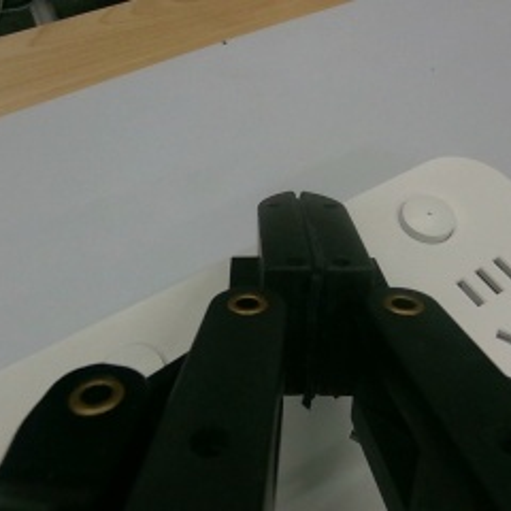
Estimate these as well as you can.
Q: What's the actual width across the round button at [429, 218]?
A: 15mm
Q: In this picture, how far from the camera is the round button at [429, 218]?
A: 124mm
